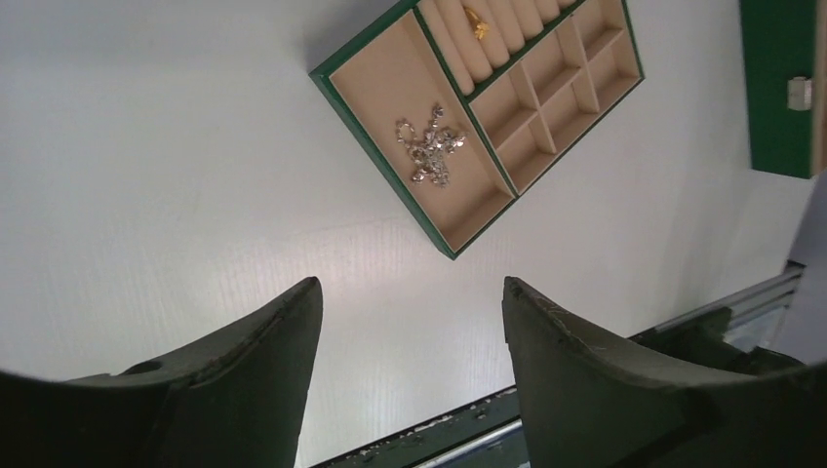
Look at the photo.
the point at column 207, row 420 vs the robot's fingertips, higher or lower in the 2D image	Lower
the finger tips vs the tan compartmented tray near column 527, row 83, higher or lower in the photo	Lower
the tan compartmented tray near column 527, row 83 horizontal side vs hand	Right
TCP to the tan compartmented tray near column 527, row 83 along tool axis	7.2 inches
